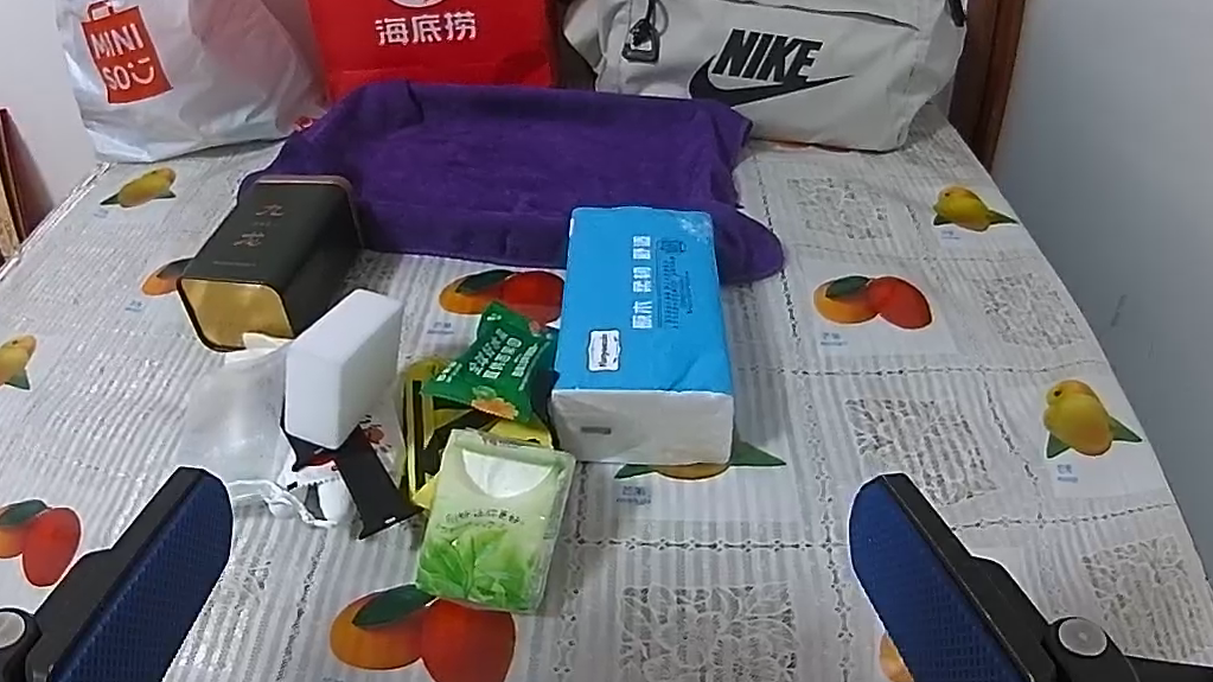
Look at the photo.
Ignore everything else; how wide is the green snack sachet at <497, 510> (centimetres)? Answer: 5.5 cm.
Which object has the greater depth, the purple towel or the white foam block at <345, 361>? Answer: The purple towel.
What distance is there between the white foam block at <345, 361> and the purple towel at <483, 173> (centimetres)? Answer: 30.6 cm.
